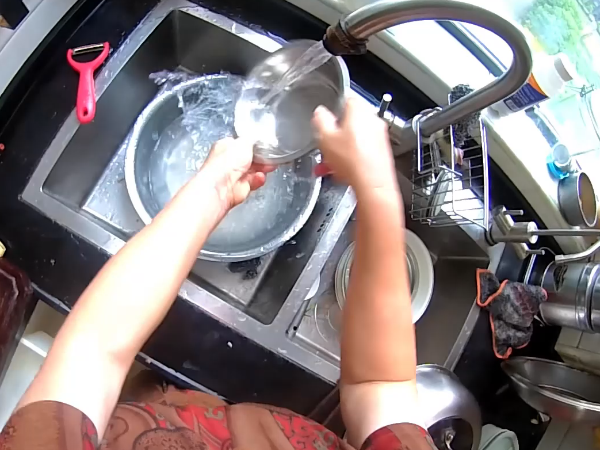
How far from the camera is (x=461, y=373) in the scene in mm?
588

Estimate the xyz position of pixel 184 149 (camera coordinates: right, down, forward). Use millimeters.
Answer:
(-218, -151, 658)

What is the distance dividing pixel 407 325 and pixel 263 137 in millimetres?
292

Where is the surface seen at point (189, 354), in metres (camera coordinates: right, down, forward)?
(-0.161, 0.194, 0.485)

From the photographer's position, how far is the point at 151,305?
0.937ft

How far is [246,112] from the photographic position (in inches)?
18.53

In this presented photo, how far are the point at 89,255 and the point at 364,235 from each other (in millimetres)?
359

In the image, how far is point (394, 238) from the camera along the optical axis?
333 millimetres

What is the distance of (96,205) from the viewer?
23.85 inches

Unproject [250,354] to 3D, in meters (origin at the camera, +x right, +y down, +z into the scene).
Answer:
(-0.067, 0.185, 0.481)

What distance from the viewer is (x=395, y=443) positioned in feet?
0.847

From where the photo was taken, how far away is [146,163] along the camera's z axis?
0.621 meters

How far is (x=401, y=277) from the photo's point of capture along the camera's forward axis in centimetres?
34.2

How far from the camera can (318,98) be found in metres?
0.489
